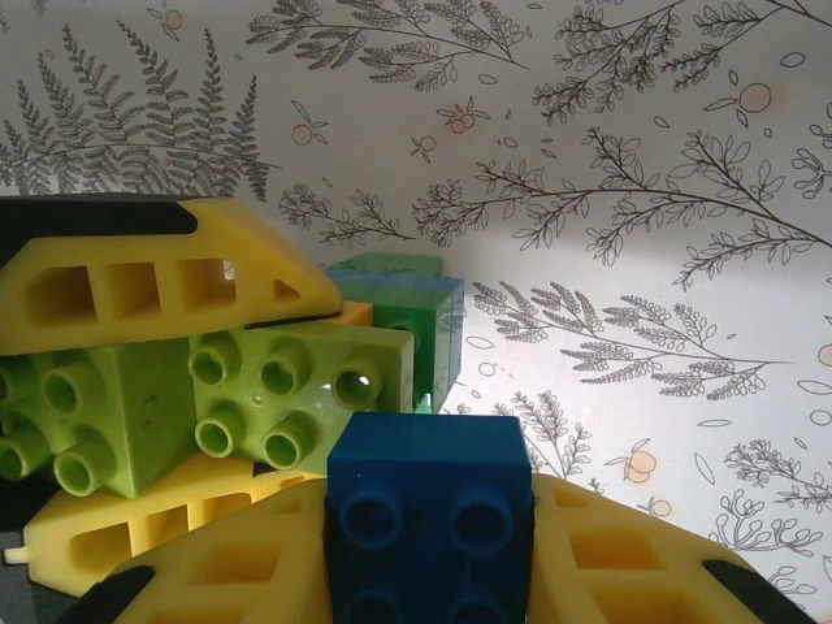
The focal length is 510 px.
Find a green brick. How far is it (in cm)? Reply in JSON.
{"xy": [105, 412], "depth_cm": 9.6}
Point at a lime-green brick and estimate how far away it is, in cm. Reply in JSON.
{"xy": [391, 260], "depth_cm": 20.0}
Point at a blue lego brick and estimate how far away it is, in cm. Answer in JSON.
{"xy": [429, 533], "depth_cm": 7.7}
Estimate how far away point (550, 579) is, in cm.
6.4
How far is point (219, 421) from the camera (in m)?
0.107
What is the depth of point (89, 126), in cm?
22.9
